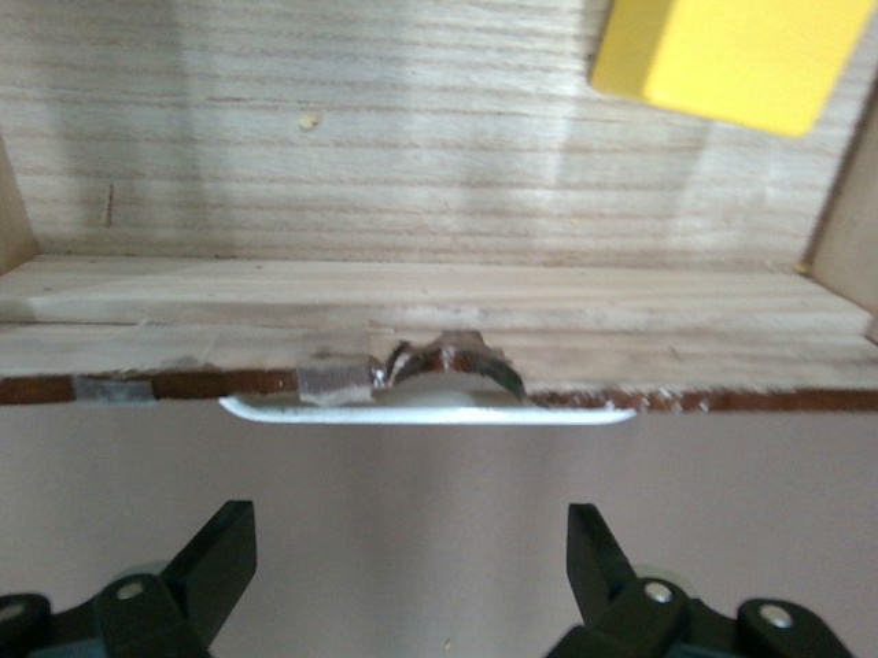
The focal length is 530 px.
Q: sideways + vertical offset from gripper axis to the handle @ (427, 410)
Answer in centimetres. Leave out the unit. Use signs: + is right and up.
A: [+0.5, +3.5]
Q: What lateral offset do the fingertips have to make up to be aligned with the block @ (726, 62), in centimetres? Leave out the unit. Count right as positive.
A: +8.5
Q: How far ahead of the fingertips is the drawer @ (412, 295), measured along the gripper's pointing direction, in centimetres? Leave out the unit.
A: 2.7
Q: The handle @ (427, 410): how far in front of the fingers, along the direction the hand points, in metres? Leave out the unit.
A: 0.021
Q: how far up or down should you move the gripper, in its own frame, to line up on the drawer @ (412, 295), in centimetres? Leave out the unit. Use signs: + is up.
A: +7.4
